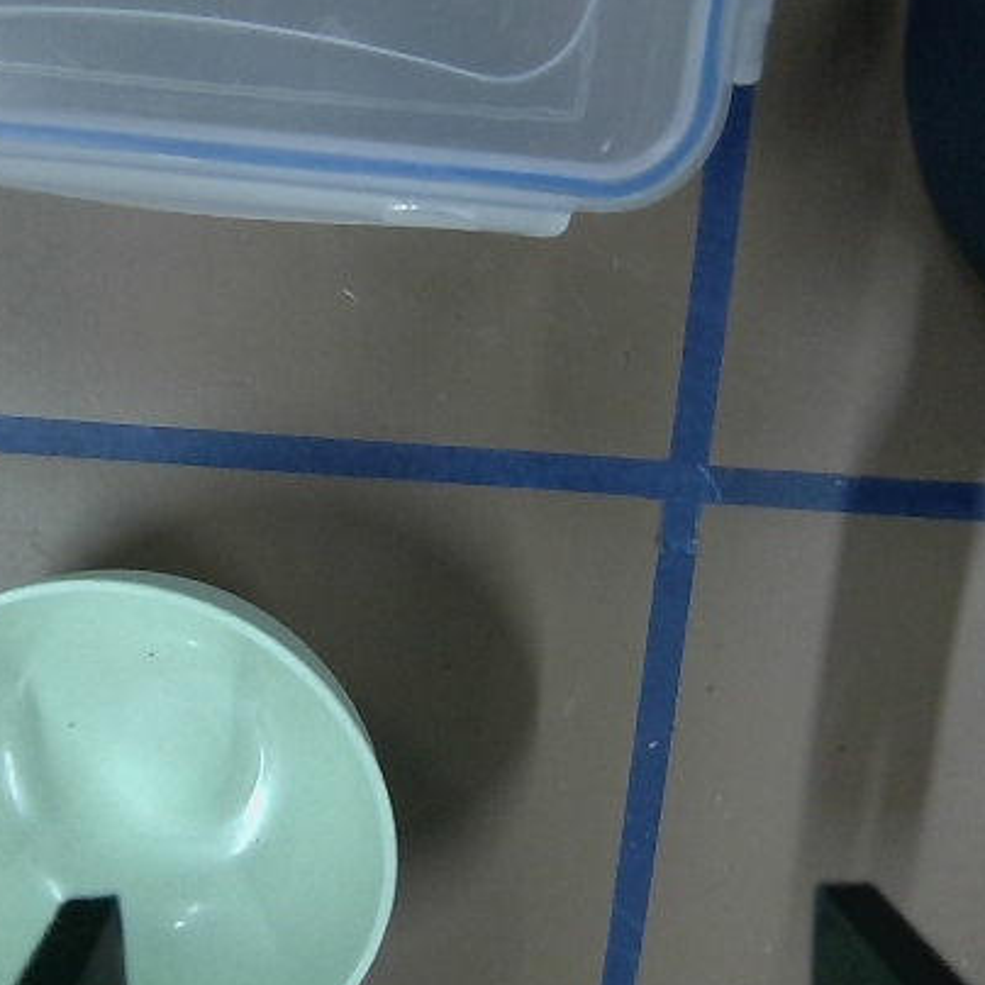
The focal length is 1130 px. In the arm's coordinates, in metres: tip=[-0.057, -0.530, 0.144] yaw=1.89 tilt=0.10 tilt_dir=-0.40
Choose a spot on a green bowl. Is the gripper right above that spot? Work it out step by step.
Green bowl: at (120, 822)
Spot straight below the gripper: (460, 617)
Error right in the picture ~ -0.097 m
Error up in the picture ~ -0.058 m
Picture right, in the arm's axes = (cos(yaw), sin(yaw)) = (cos(1.89), sin(1.89)) = (-0.314, 0.949)
Picture up, in the arm's axes = (-sin(yaw), cos(yaw)) = (-0.949, -0.314)
Move = error right * picture right + error up * picture up = -0.097 * (-0.314, 0.949) + (-0.058) * (-0.949, -0.314) = (0.086, -0.074) m
New position = tip + move = (-0.057, -0.530) + (0.086, -0.074) = (0.029, -0.604) m
Length of the move = sqrt(0.086**2 + (-0.074)**2) = 0.113 m
Lined up (within 0.02 m)? 0.113 >= 0.02, so no
